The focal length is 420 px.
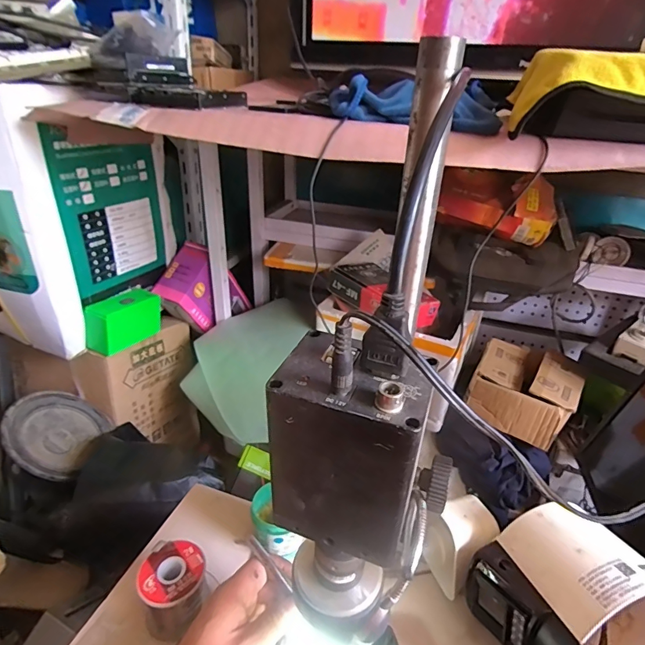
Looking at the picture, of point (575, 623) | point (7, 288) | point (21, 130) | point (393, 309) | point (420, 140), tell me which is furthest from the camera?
point (7, 288)

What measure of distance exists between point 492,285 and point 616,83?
561 mm

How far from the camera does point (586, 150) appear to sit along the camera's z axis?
477 millimetres

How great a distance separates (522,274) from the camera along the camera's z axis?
0.91 m

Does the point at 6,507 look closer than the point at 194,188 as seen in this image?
Yes

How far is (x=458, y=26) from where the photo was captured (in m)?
0.88

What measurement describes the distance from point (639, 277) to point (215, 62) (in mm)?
1105

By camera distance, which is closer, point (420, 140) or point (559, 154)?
point (420, 140)

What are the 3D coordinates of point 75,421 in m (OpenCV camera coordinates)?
(-0.528, 0.213, 0.902)

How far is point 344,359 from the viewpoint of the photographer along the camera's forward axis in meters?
0.16

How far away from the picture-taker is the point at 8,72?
2.028ft

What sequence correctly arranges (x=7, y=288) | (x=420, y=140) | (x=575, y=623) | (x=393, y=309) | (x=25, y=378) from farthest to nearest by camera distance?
(x=25, y=378), (x=7, y=288), (x=575, y=623), (x=420, y=140), (x=393, y=309)

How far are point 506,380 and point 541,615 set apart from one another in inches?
24.58

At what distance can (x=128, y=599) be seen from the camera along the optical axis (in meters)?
0.43

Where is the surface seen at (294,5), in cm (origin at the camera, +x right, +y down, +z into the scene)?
(-6.2, -70.2, 93.8)

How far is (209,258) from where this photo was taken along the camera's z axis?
3.230 ft

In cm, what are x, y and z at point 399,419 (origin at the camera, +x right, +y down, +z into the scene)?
(2.9, 3.7, 15.7)

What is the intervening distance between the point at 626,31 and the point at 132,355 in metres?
1.22

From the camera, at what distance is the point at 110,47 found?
1.972 feet

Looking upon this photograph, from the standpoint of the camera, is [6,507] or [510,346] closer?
[6,507]

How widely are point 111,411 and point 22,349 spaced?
0.29 meters

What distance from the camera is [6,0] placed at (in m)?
0.69

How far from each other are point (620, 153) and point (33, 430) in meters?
1.04
